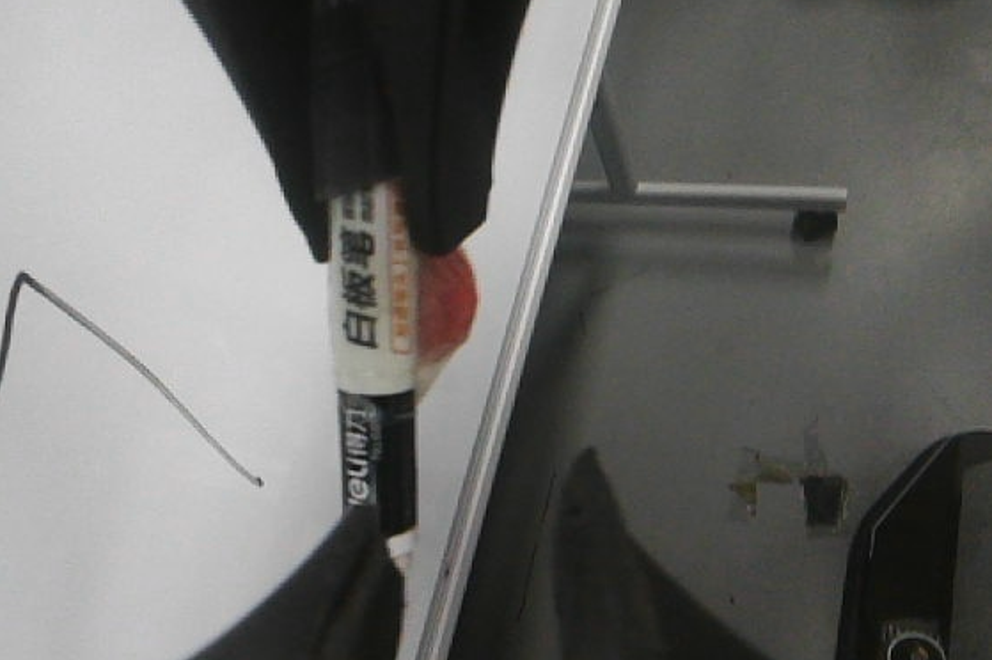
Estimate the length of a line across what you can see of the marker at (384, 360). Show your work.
Real size ≈ 1.4 cm
Endpoints: (336, 360), (416, 360)
Size in pixels = 416 − 336 = 80 px
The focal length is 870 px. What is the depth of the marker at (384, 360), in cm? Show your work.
Depth = focal length × real size / size in pixels = 870 × 1.4 / 80 = 15.2 cm
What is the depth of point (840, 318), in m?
1.17
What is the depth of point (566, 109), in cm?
54.3
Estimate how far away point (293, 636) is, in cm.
8.5
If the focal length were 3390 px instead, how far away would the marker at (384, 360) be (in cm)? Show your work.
Depth = focal length × real size / size in pixels = 3390 × 1.4 / 80 = 59.3 cm
